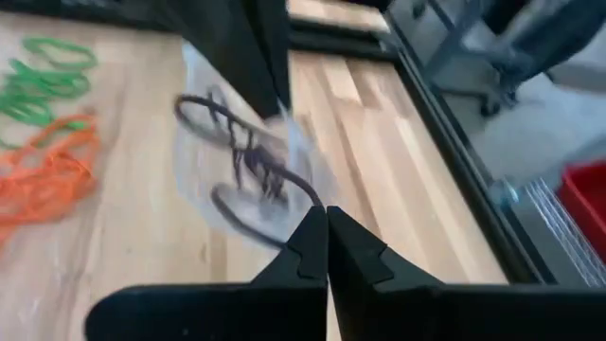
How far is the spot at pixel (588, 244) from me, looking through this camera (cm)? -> 112.6 cm
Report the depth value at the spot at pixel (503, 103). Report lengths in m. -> 2.004 m
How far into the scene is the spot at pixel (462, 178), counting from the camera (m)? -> 0.404 m
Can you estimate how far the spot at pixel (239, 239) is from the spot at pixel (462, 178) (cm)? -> 29.9 cm
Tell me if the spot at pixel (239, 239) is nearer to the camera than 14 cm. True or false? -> False
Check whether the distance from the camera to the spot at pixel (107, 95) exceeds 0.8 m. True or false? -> False
